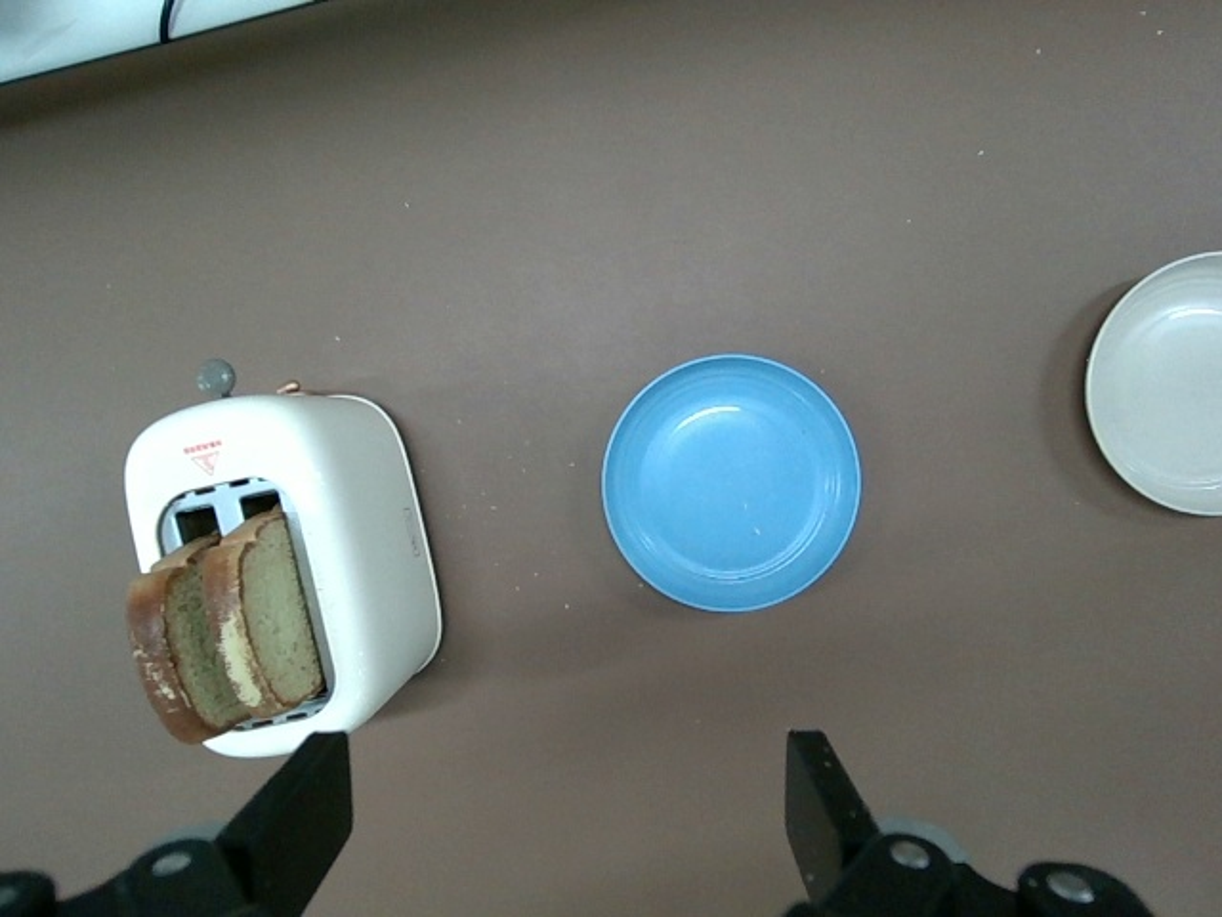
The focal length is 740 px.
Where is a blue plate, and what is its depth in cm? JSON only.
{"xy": [732, 484], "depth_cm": 58.7}
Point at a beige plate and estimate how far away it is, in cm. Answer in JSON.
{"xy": [1167, 383], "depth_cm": 56.9}
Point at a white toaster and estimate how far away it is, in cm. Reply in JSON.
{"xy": [373, 537], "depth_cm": 48.9}
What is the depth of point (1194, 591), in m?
0.585
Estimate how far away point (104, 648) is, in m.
0.621
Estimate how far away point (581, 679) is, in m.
0.608
